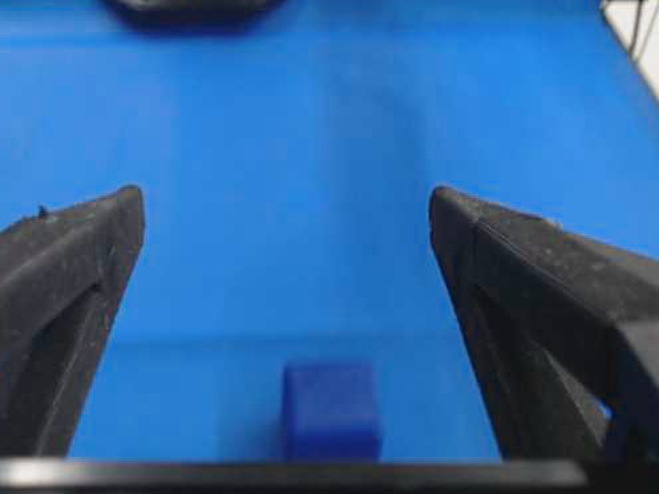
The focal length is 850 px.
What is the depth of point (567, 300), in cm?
10.1
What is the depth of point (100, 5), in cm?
63.4
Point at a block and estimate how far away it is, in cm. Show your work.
Pixel: (330, 411)
Edges: (281, 410), (377, 410)
Size in pixels = 377 - 281 = 96 px
Actual size: about 4.0 cm
Depth = focal length * actual size / size in pixels = 850 * 4.0 / 96 = 35.4 cm
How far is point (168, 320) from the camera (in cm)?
43.2
